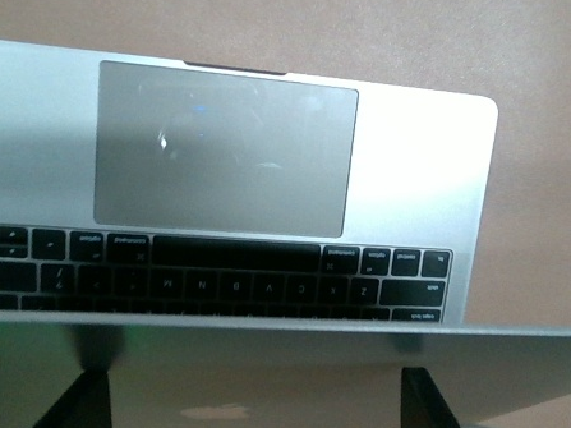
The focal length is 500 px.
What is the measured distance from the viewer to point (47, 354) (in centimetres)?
13.5

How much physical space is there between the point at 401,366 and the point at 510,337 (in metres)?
0.036

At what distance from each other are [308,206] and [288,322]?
0.157m

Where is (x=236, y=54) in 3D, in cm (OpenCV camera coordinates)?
(-2.6, -8.4, 25.8)

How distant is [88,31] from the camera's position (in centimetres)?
24.5

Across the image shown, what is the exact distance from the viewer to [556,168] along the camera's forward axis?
30.1 cm

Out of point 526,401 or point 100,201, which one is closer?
point 526,401

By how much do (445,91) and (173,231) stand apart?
6.76 inches

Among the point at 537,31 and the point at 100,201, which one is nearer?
the point at 100,201

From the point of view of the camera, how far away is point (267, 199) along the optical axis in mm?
271

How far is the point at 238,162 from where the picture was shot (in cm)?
26.5

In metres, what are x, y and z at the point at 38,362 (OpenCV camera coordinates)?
(-0.070, 0.042, 0.141)

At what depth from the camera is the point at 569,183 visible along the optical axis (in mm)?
304

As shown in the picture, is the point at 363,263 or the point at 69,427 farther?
the point at 363,263

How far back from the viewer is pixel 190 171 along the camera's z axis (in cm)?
26.2

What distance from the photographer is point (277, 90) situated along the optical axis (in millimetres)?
260

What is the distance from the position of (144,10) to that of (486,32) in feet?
0.617

